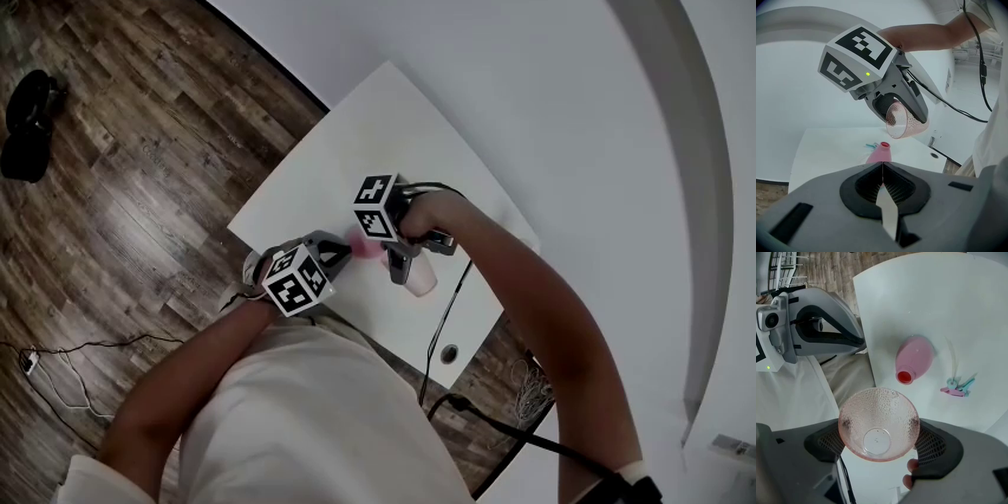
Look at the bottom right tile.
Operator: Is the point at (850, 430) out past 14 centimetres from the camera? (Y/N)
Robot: N
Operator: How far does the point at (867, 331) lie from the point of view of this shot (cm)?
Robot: approx. 27.4 centimetres
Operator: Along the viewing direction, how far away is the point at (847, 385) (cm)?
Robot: approx. 27.1 centimetres
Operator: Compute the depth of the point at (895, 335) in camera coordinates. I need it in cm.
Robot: approx. 23.7 centimetres
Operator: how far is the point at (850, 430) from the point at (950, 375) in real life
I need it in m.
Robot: approx. 0.283 metres
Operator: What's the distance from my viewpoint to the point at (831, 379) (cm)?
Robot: approx. 22.6 centimetres
